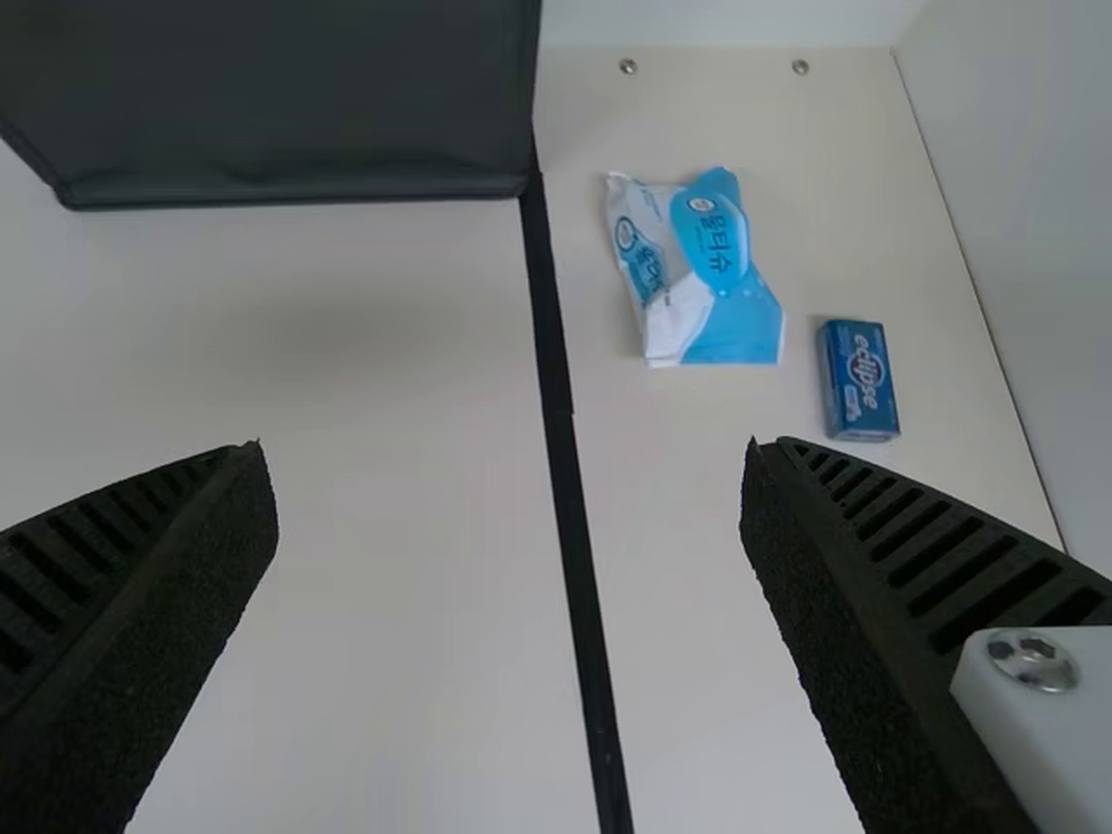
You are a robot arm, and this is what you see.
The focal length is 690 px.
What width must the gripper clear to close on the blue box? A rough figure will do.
4 cm
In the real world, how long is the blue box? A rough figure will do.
8 cm
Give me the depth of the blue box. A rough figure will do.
43 cm
